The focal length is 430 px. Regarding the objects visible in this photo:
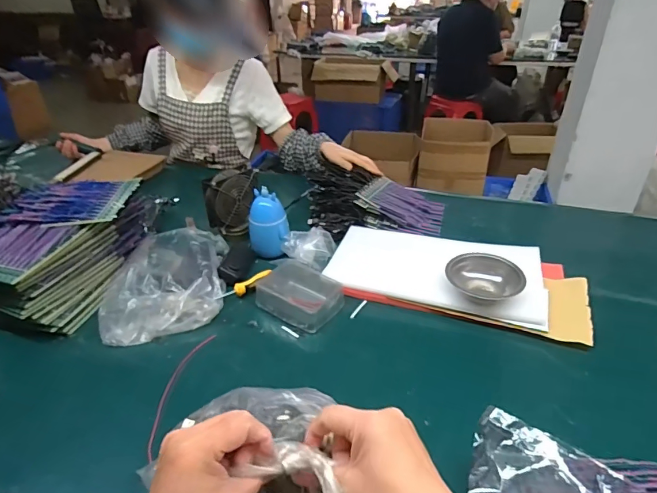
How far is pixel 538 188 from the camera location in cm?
259.8

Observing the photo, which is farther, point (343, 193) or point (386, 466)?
point (343, 193)

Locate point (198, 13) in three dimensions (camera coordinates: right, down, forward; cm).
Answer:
(-35.7, -64.0, 117.3)

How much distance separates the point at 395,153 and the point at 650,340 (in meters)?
2.222

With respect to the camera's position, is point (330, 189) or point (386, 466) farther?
point (330, 189)

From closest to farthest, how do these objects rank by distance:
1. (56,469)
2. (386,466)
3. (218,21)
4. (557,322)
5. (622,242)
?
(386,466), (56,469), (557,322), (622,242), (218,21)

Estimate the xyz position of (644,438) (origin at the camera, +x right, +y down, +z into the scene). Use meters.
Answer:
(0.435, 0.264, 0.587)

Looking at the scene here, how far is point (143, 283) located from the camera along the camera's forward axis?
2.613ft

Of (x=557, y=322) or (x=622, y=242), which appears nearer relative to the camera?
(x=557, y=322)

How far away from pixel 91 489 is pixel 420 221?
79.1 cm

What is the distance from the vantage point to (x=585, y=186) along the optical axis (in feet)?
7.189

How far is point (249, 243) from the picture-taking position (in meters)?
0.951

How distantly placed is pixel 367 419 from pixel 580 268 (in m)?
0.717

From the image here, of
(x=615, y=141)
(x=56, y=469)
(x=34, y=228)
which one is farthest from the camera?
(x=615, y=141)

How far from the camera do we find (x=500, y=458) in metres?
0.432

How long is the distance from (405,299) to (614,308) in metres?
0.373

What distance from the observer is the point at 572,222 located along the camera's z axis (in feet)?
3.281

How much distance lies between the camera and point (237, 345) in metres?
0.708

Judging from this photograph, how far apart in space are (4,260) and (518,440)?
0.821 metres

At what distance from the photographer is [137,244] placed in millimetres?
903

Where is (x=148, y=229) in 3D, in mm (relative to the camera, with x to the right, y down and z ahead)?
(-424, -40, 1001)

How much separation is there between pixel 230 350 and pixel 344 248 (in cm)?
32.5

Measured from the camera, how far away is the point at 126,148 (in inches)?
61.62
